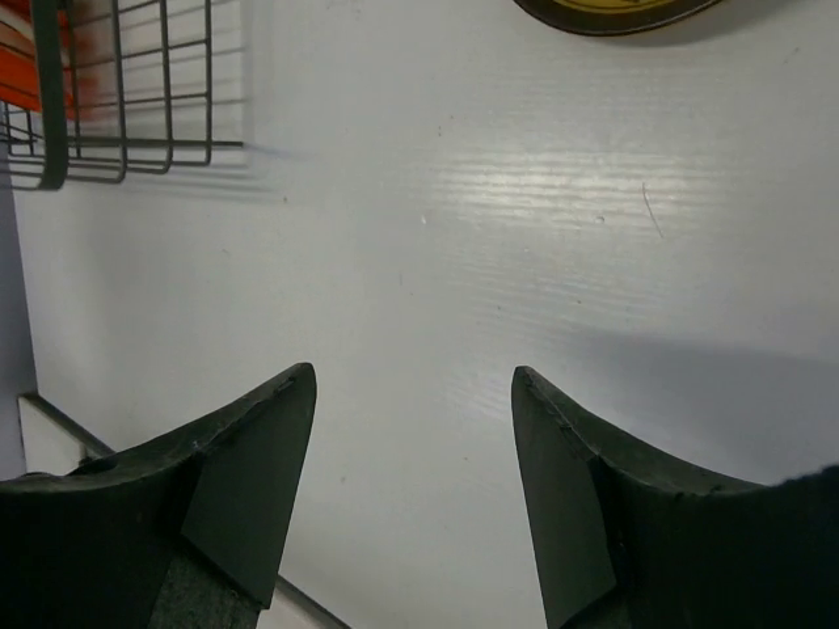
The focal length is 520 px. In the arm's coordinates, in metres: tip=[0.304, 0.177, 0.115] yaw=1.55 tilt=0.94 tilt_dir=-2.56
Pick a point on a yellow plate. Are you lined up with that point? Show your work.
Yellow plate: pixel (581, 20)
Spot straight below the gripper: (556, 329)
Gap right in the image ≈ 0.011 m
Gap up in the image ≈ 0.122 m
Image right, in the arm's axes = (cos(yaw), sin(yaw)) = (cos(1.55), sin(1.55)) = (0.021, 1.000)
Image up, in the arm's axes = (-sin(yaw), cos(yaw)) = (-1.000, 0.021)
Move = gap right × image right + gap up × image up = 0.011 × (0.021, 1.000) + 0.122 × (-1.000, 0.021) = (-0.122, 0.014) m
Target = tip + move = (0.304, 0.177) + (-0.122, 0.014) = (0.182, 0.191) m
Length of the move = √((-0.122)² + 0.014²) = 0.123 m
Lined up (within 0.02 m)? 0.123 ≥ 0.02, so no
